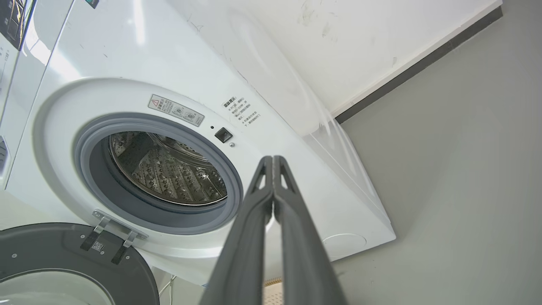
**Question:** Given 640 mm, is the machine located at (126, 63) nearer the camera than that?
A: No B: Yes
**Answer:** B

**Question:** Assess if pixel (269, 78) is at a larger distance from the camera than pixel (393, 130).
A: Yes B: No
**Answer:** B

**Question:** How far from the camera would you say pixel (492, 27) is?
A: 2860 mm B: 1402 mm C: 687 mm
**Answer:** C

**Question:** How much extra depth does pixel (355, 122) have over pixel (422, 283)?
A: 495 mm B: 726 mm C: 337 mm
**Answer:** A

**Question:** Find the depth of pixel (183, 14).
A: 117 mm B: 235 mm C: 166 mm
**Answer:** B

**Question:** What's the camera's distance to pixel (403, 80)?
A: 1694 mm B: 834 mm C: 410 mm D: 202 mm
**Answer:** B

